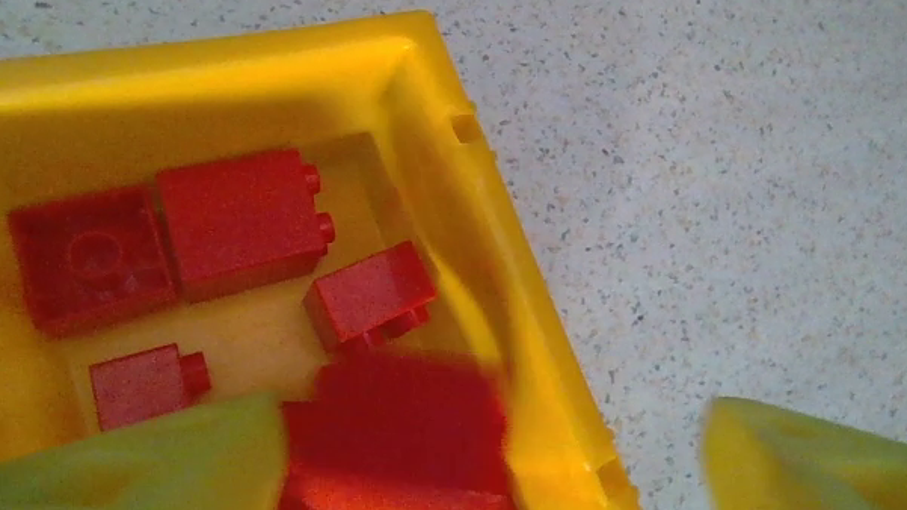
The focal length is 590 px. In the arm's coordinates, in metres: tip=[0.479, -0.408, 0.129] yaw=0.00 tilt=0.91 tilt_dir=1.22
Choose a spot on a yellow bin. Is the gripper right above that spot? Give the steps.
Yellow bin: at (455, 196)
Where the gripper would land: (409, 427)
Offset right in the picture ≈ 0.007 m
Offset up in the picture ≈ 0.055 m
Picture right, in the arm's axes = (cos(yaw), sin(yaw)) = (cos(0.00), sin(0.00)) = (1.000, 0.000)
Picture up, in the arm's axes = (-sin(yaw), cos(yaw)) = (0.000, 1.000)
Move = offset right × picture right + offset up × picture up = 0.007 × (1.000, 0.000) + 0.055 × (0.000, 1.000) = (0.007, 0.055) m
Target = tip + move = (0.479, -0.408) + (0.007, 0.055) = (0.486, -0.353) m
Distance to move = √(0.007² + 0.055²) = 0.055 m
Lined up (within 0.02 m)? 0.055 ≥ 0.02, so no
